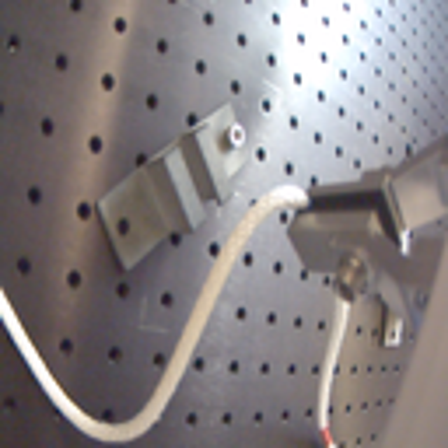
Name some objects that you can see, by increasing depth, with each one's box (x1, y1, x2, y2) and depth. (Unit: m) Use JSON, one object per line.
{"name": "metal bracket", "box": [98, 105, 248, 270], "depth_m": 0.170}
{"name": "metal bracket", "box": [382, 304, 402, 346], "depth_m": 0.301}

